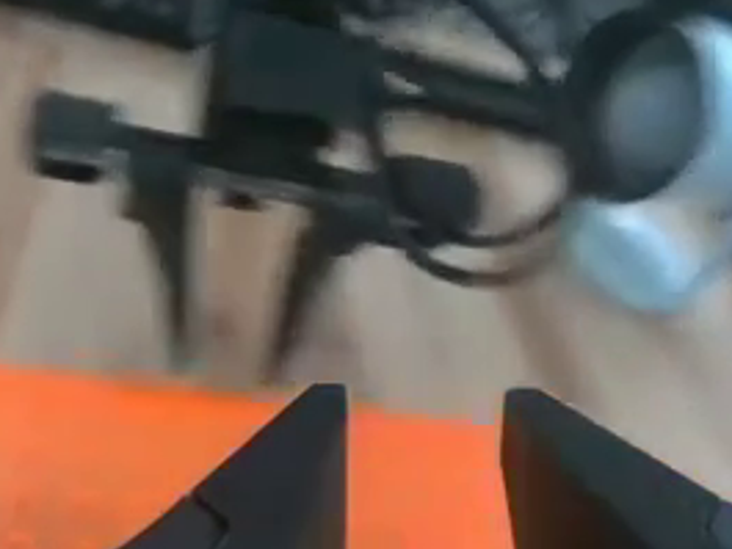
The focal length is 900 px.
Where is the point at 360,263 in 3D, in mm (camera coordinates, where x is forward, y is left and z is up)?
(509, 4, 6)

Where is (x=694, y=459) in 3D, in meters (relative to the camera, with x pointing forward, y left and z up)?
(0.475, -0.172, -0.097)

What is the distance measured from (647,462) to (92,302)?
36.3 cm

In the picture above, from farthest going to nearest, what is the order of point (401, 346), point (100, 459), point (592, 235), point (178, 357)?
point (592, 235) → point (401, 346) → point (178, 357) → point (100, 459)

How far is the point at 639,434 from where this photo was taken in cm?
47.7

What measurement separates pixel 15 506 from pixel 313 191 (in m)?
0.170

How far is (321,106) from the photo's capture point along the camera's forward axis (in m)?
0.319

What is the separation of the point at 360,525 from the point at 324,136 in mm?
150

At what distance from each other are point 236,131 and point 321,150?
3.5 cm

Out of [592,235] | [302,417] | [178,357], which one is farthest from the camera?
[592,235]

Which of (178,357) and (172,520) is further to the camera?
(178,357)

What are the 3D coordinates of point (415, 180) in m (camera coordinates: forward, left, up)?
(0.369, -0.020, 0.039)

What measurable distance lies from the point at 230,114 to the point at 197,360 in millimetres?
122

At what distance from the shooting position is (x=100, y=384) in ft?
0.955

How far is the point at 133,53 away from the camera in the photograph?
611mm

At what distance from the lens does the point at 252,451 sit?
3.39 inches

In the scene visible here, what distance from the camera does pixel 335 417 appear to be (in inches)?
3.82

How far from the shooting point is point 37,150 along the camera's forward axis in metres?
0.332

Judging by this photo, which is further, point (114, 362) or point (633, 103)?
point (633, 103)

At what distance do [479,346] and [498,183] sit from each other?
0.603ft

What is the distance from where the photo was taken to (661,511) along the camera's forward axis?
73 millimetres

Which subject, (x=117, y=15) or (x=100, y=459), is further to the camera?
(x=117, y=15)

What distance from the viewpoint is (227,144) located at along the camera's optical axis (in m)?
0.352
